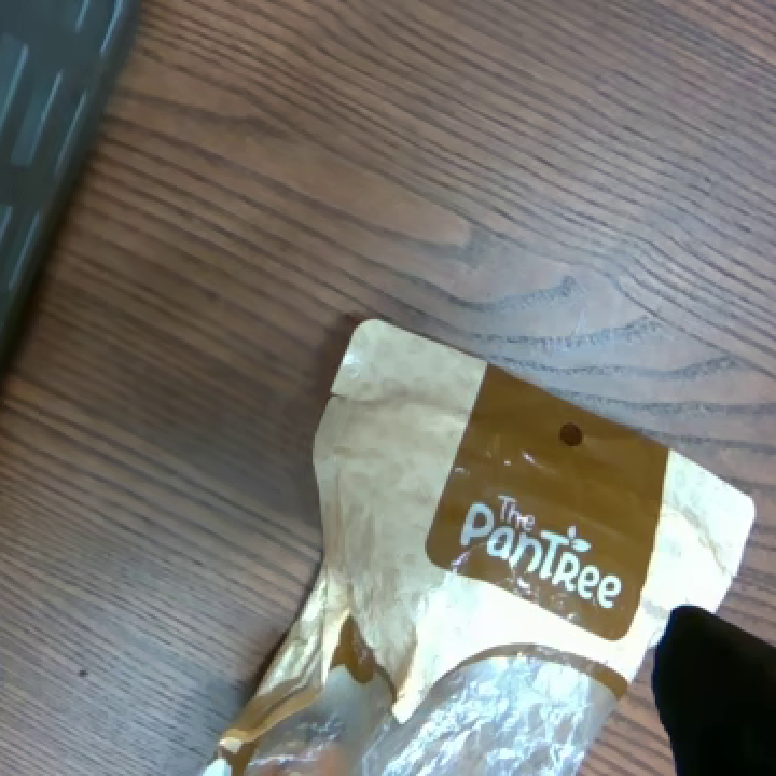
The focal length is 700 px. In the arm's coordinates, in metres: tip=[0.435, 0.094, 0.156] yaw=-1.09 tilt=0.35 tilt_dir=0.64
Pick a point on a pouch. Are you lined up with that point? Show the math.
Pouch: pixel (509, 548)
Where the gripper would land: (336, 451)
Error right in the picture ≈ 0.052 m
Error up in the picture ≈ -0.026 m
Picture right, in the arm's axes = (cos(yaw), sin(yaw)) = (cos(-1.09), sin(-1.09)) = (0.462, -0.887)
Picture up, in the arm's axes = (-sin(yaw), cos(yaw)) = (0.887, 0.462)
Move = error right × picture right + error up × picture up = 0.052 × (0.462, -0.887) + (-0.026) × (0.887, 0.462) = (0.001, -0.058) m
Target = tip + move = (0.435, 0.094) + (0.001, -0.058) = (0.436, 0.036) m
Distance to move = √(0.001² + (-0.058)²) = 0.058 m
Lined up (within 0.02 m)? 0.058 ≥ 0.02, so no
